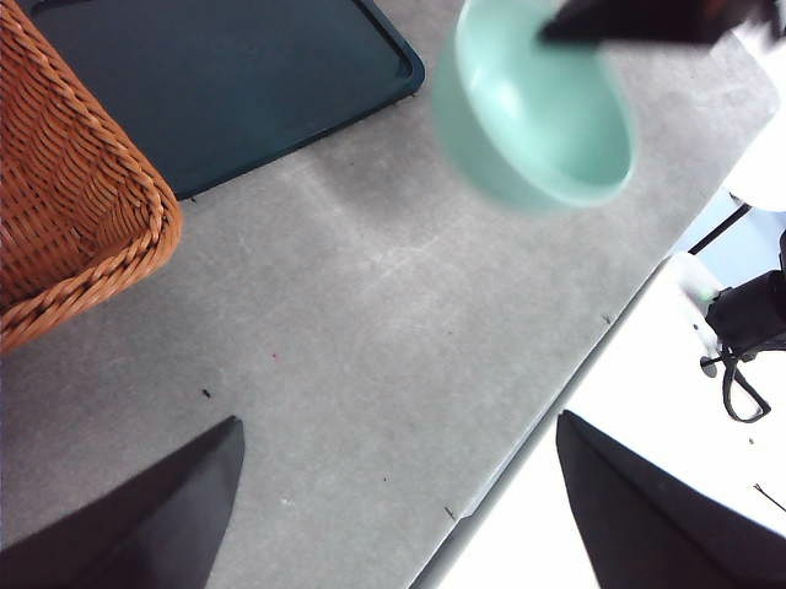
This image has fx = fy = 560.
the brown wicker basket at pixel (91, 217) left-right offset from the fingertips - 16.3cm to the left.
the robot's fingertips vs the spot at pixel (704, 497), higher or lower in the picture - Higher.
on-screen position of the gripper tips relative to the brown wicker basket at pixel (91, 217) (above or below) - Below.
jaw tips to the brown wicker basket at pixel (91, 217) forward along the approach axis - 18.4cm.
